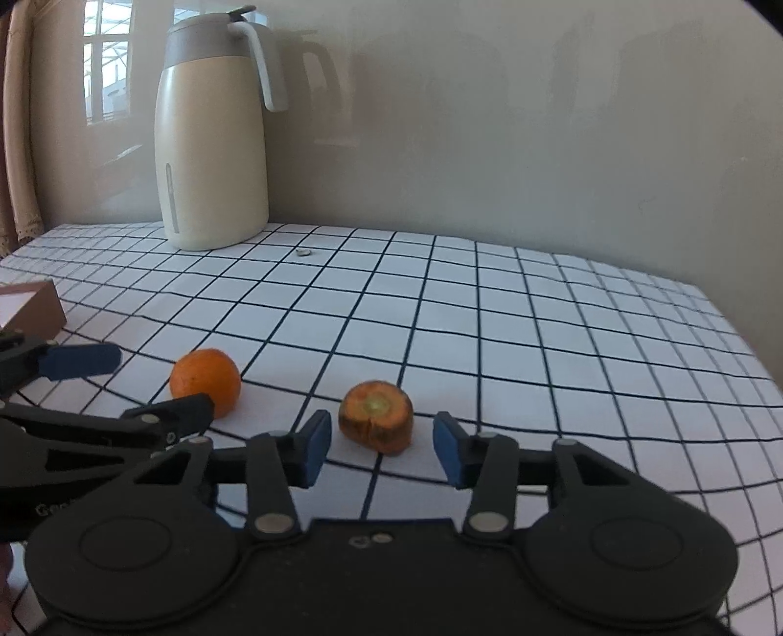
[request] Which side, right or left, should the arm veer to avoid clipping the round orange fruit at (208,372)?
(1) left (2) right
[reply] 2
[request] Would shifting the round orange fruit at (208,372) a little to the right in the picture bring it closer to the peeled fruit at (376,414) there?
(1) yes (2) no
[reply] 1
